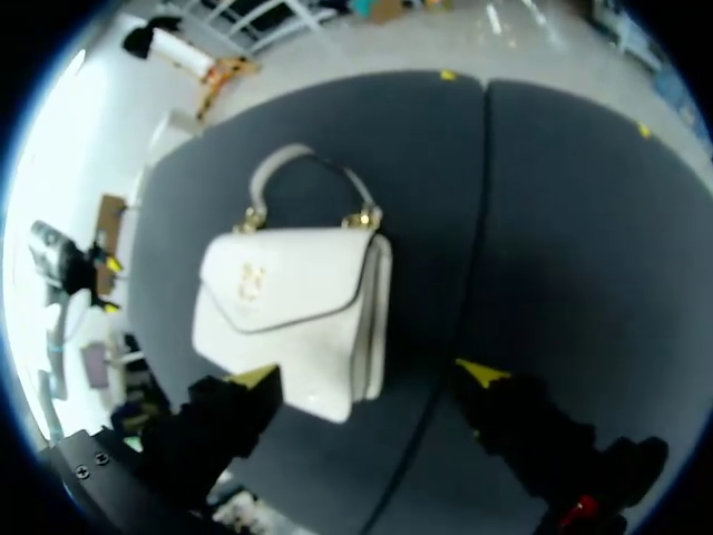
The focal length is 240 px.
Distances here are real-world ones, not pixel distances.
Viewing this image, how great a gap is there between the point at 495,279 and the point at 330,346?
0.128 m

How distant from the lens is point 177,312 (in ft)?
1.136

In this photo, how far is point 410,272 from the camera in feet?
0.610

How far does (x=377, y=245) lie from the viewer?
0.537 ft

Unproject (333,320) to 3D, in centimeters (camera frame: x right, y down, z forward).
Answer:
(-2.1, 2.8, 14.9)

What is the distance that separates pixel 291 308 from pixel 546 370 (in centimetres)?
20.0

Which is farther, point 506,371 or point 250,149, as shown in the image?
point 250,149

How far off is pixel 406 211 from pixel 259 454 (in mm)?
363

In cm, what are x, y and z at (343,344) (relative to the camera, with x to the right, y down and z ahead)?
(-1.5, 4.3, 14.6)

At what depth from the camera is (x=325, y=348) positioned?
5.84 inches

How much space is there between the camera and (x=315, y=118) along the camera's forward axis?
0.244 m

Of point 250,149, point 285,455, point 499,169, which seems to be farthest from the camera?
point 250,149

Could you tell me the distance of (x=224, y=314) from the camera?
0.183 meters

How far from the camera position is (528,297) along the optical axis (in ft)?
0.486

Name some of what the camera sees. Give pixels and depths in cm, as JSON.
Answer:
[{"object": "bag", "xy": [292, 312], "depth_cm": 15.8}]

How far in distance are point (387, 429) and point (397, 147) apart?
0.259m

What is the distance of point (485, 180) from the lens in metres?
0.166

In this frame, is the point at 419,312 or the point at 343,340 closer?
the point at 343,340
